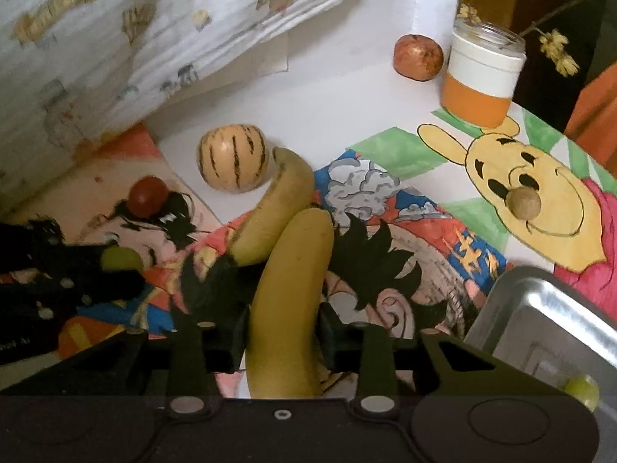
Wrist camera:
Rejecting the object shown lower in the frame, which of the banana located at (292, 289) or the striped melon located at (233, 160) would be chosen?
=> the striped melon
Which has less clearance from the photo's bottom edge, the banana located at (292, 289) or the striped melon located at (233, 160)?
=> the banana
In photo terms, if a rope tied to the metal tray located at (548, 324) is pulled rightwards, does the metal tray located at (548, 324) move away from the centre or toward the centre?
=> away from the centre
